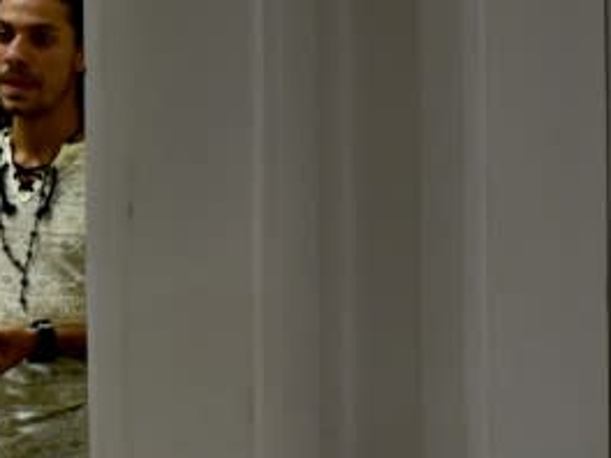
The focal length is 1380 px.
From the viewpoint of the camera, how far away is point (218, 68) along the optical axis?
3.96 feet

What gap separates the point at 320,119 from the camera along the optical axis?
4.14ft

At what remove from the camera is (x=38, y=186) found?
2.53 meters

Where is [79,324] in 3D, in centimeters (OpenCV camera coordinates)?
(-39, 17, 249)

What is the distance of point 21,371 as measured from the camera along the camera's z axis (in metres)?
2.49

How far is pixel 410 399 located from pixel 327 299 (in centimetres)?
12

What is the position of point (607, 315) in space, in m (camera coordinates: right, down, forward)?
(0.25, 0.07, 1.13)

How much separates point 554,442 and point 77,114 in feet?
5.36

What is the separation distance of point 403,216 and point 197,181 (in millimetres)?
185

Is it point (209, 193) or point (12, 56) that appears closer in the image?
point (209, 193)

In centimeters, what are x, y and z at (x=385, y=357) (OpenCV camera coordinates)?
(7, 12, 126)

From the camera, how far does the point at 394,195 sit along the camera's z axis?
1240 millimetres

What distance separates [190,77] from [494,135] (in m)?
0.29

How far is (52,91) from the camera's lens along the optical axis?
2565 millimetres

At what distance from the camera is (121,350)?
132cm

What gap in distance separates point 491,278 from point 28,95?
162cm

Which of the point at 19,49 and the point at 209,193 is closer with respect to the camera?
the point at 209,193

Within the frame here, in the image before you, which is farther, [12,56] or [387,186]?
[12,56]

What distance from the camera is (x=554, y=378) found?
112 centimetres

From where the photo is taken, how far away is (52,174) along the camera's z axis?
2.53 meters

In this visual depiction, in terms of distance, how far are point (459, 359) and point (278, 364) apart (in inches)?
6.9
